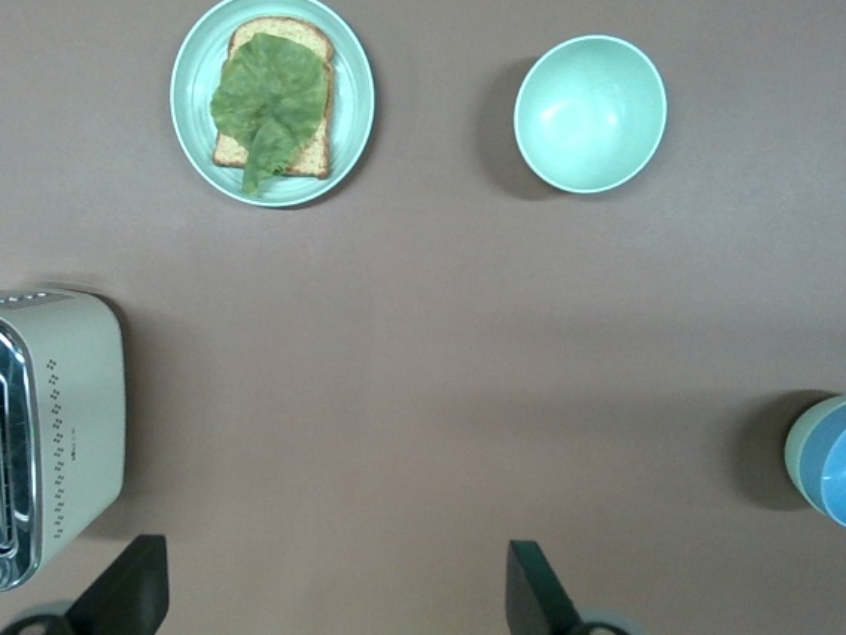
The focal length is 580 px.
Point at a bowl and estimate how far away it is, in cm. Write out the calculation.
Pixel: (593, 100)
Opposite edges: (537, 61), (643, 166)
Apparent span = √((643 − 537)² + (166 − 61)²) = 149 px
True span ≈ 13.6 cm
Depth = focal length × true span / apparent span = 580 × 13.6 / 149 = 52.9 cm
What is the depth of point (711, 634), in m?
0.67
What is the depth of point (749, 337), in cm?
60.1
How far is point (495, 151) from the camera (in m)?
0.58
